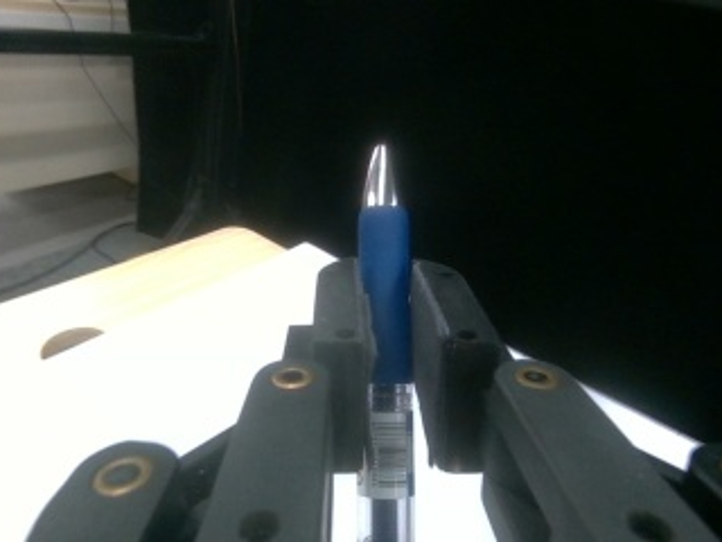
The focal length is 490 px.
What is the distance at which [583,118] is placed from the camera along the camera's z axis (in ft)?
2.396

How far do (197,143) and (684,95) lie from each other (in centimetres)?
111.2

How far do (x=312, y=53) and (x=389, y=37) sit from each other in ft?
0.652

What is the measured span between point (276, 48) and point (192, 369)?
932 mm

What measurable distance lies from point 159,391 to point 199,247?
0.772 feet

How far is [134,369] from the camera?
0.328 metres

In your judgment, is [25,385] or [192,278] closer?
[25,385]

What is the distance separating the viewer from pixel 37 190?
6.053 ft

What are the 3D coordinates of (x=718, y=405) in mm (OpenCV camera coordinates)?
(534, 201, 752)

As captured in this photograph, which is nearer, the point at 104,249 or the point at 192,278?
the point at 192,278

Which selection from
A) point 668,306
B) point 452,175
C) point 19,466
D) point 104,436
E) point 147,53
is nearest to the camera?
point 19,466

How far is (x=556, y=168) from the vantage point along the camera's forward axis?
30.27 inches

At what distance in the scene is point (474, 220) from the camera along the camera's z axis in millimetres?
868

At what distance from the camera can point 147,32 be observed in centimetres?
108.7

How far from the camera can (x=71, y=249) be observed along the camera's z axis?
1.586 m

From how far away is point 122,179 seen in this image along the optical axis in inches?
81.82

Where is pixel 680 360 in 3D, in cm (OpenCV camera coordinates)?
(48.2, 13.5, 75.8)

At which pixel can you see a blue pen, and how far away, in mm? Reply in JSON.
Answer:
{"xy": [384, 283], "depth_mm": 109}
